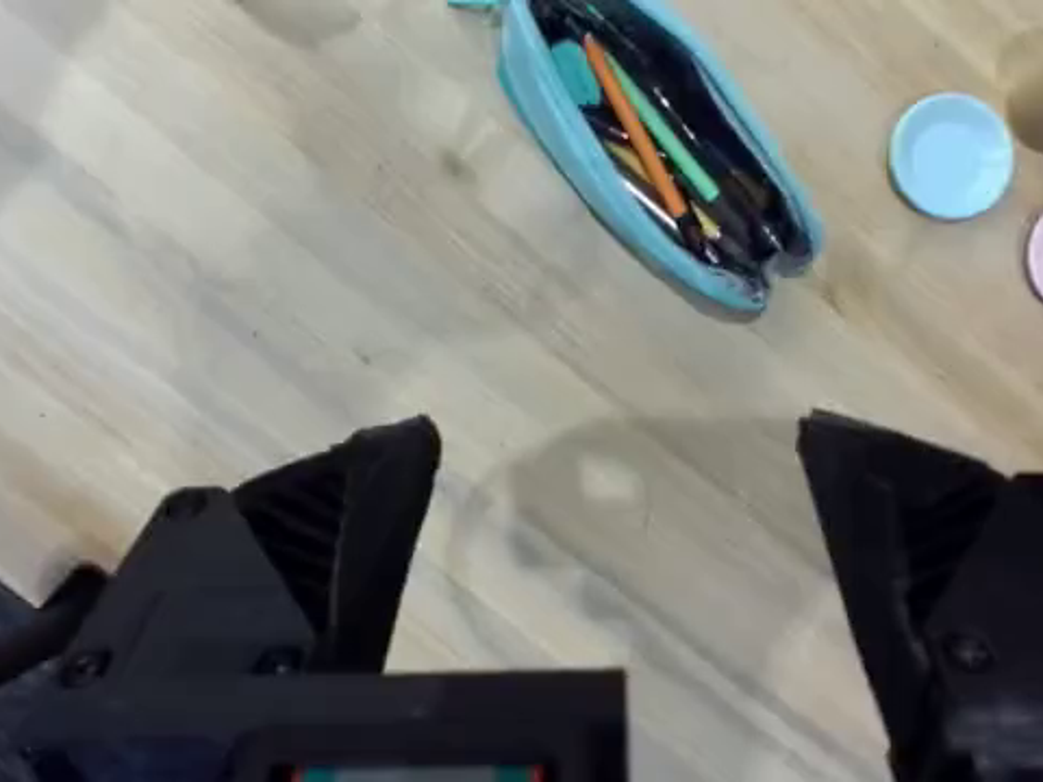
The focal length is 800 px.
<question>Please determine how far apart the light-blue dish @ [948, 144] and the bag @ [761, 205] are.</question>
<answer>0.143 m</answer>
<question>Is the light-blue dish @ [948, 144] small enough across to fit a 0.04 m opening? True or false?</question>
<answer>False</answer>
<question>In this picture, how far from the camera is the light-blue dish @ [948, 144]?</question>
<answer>0.506 m</answer>
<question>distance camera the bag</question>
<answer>0.462 m</answer>
